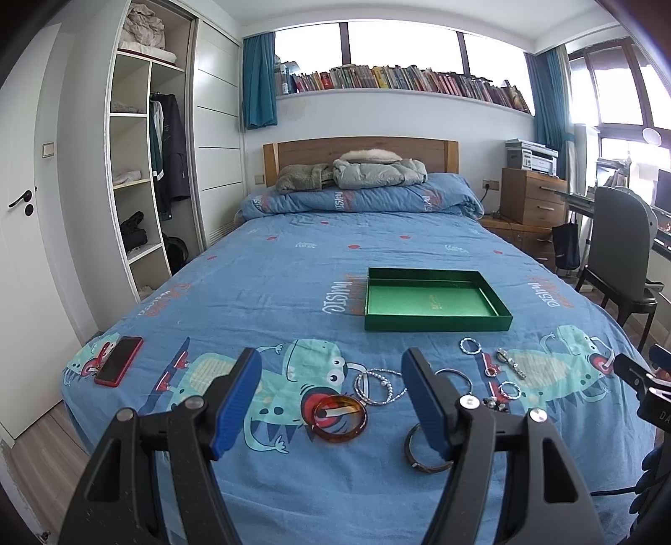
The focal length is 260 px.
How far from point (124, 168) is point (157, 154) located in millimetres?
218

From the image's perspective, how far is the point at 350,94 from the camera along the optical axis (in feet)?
5.449

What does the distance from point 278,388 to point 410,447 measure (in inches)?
8.30

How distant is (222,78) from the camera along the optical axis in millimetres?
1388

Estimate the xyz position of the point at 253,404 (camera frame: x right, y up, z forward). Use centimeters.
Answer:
(-11.5, -17.9, 33.5)

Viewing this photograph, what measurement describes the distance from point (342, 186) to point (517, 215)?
1.406m

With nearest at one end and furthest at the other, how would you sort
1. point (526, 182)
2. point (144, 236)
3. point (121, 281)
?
point (121, 281), point (144, 236), point (526, 182)

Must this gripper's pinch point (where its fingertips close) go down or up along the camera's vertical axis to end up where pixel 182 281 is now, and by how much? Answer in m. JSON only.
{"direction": "up", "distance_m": 0.036}

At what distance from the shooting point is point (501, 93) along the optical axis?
1.422 meters

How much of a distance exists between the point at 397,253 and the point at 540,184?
161.0 centimetres

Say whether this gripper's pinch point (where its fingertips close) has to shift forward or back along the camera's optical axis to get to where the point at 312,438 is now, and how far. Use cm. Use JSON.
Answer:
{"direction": "forward", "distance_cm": 15.6}

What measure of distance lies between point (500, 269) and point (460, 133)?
160.8 centimetres

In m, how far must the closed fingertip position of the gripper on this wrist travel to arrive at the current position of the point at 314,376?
0.277

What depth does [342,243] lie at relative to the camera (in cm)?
95.4

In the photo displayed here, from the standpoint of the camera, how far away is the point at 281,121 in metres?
1.806

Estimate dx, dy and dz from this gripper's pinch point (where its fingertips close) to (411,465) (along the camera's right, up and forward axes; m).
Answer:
(0.094, -0.182, 0.109)

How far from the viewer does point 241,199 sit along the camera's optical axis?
6.643ft

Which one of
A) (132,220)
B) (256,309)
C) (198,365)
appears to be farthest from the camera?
(132,220)

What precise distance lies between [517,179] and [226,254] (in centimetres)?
208.7

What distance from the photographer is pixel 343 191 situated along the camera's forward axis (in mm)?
1508

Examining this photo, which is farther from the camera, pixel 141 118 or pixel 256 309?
pixel 141 118

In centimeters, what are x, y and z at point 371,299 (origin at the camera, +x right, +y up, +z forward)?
(8.7, -3.8, 56.9)

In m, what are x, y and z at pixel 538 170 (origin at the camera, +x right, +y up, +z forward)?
(1.641, 0.893, 1.411)

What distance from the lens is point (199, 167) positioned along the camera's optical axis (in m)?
1.389

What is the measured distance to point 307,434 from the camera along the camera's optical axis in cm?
29.2

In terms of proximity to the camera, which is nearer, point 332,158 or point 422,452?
point 422,452

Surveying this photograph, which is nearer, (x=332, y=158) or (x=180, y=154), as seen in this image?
(x=180, y=154)
